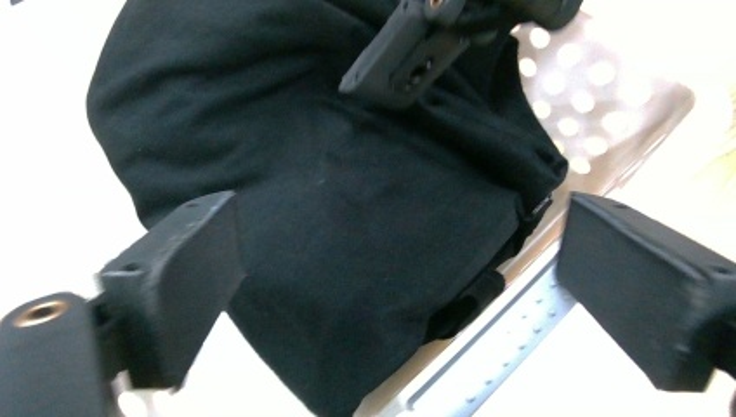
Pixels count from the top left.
Measured from the camera, pixel (x=570, y=275) is 9.0 cm away.
Depth comparison of pixel (x=52, y=72) and pixel (x=191, y=150): the farther is pixel (x=52, y=72).
The real-world distance between the basket wall at (x=599, y=105) and the black garment at (x=365, y=216) is approximately 10.7 cm.
From the lens, the black garment at (x=365, y=216) is about 15.4 cm away.
